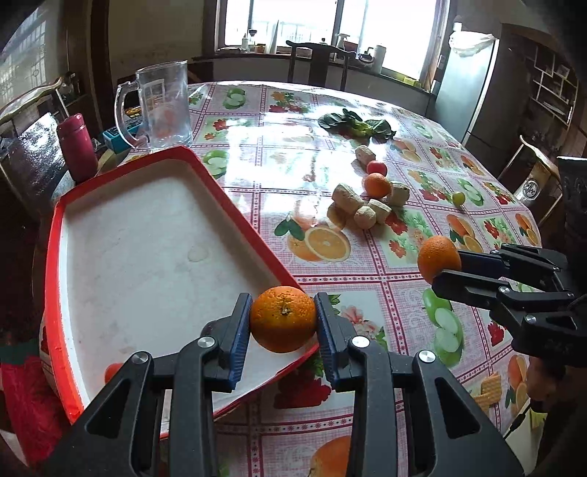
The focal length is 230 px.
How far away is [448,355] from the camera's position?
15.0 centimetres

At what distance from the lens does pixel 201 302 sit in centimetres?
17.0

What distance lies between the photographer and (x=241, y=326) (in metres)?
0.09

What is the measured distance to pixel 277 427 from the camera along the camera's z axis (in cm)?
11.5

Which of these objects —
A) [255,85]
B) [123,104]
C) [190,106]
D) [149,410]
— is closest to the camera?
[149,410]

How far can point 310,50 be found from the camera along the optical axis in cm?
112.6

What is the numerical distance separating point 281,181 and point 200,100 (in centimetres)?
31.4

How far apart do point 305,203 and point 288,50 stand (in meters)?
1.62

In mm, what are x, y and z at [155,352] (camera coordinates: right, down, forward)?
(-95, 84, 136)

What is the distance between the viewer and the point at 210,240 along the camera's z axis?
21.1 cm

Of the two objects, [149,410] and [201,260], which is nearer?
[149,410]

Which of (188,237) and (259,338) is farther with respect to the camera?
(188,237)

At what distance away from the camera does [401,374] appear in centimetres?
6.2

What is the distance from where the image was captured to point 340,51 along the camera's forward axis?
3.568ft

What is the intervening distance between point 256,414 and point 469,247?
1.119 ft

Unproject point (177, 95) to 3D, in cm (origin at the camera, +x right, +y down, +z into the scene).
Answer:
(-15.5, -21.3, 25.7)

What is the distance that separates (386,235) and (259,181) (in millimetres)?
172
